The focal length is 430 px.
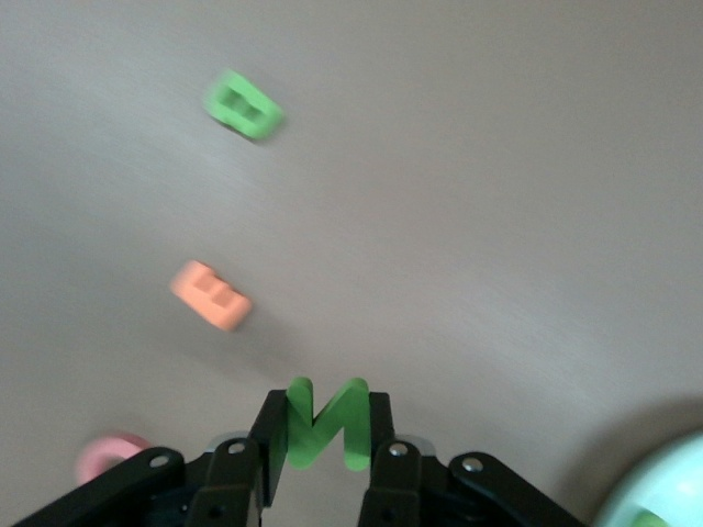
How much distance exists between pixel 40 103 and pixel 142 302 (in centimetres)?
11.1

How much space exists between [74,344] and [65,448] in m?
0.053

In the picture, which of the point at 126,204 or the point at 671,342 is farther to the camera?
the point at 671,342

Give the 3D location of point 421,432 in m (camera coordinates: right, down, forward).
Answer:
(0.036, 0.088, 0.229)

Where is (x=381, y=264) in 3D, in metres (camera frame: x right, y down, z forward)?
(0.014, -0.002, 0.225)

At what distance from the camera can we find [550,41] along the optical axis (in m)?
0.230

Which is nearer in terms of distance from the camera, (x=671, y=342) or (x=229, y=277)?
(x=229, y=277)

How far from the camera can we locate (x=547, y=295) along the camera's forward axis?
9.17 inches

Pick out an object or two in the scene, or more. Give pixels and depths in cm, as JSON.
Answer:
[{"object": "pink letter", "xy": [108, 455], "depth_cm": 21.4}, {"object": "green letter", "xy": [326, 422], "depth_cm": 15.1}]

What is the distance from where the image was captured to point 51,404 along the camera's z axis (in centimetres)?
21.3

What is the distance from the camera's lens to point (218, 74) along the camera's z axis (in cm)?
21.6

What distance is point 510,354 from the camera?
0.760 feet

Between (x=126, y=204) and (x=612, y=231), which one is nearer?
(x=126, y=204)

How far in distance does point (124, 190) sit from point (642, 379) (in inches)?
11.72

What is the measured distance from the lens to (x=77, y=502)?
0.313 ft

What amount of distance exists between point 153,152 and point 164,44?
0.180 feet

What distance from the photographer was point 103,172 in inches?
8.38

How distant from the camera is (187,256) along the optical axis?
217mm
